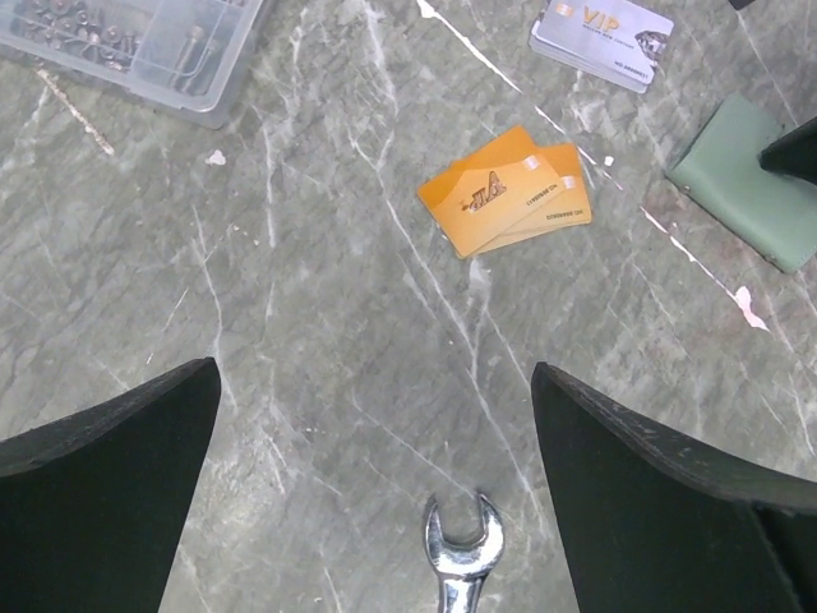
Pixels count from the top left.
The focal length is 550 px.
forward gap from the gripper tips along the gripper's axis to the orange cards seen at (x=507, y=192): 20.6 cm
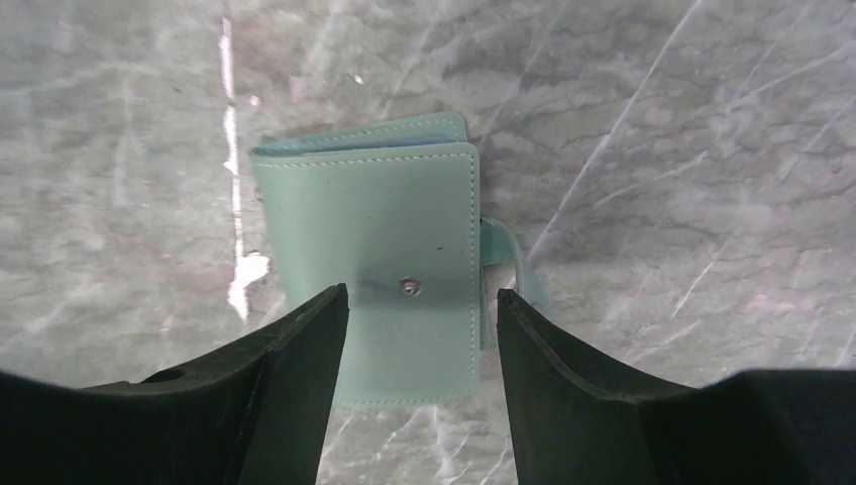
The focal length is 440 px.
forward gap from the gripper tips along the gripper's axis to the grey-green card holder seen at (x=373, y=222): 2.3 cm
